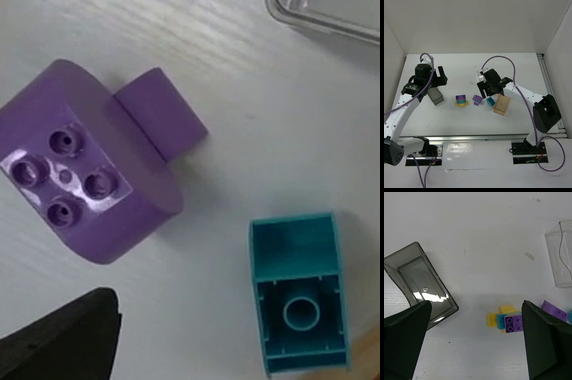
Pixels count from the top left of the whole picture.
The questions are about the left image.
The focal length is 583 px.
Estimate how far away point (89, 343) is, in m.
0.130
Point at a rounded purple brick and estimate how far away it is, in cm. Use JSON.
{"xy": [86, 167], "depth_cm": 17.5}
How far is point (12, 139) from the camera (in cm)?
17.5
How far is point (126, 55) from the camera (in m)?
0.223
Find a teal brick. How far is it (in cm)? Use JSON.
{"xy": [302, 299], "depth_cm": 20.5}
